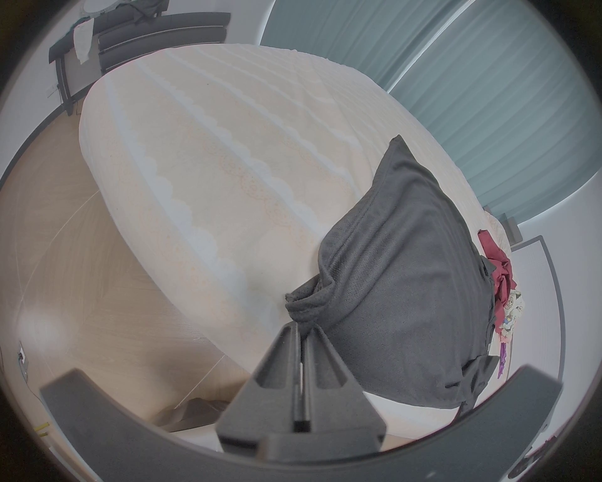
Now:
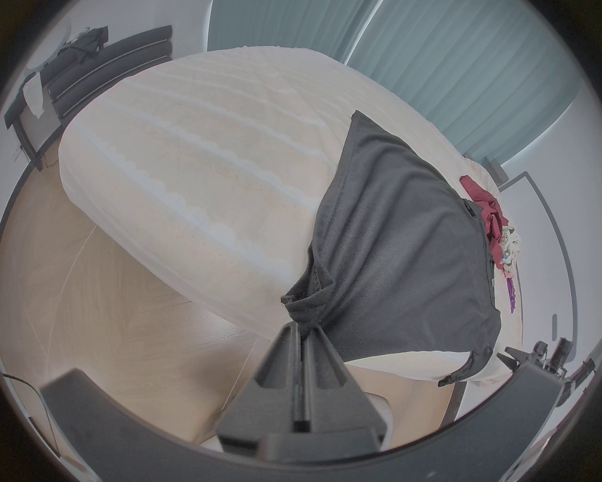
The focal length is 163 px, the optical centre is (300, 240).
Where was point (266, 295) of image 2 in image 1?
[237, 332]
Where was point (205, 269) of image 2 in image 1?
[173, 280]
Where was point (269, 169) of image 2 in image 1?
[283, 177]
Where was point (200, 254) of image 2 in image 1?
[170, 261]
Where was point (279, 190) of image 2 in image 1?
[287, 206]
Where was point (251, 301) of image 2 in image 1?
[218, 334]
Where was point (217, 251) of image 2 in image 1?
[190, 263]
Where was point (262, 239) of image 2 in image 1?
[250, 263]
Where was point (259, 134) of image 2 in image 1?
[283, 135]
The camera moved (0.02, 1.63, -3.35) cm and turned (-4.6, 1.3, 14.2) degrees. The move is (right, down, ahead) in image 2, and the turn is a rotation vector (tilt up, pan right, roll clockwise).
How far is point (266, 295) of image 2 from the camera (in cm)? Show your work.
Same point in image 1: (237, 332)
Lens distortion: too large to triangulate
Depth ≈ 13.5 cm
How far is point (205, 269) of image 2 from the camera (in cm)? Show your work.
Same point in image 1: (173, 280)
Lens distortion: too large to triangulate
Depth ≈ 12.8 cm
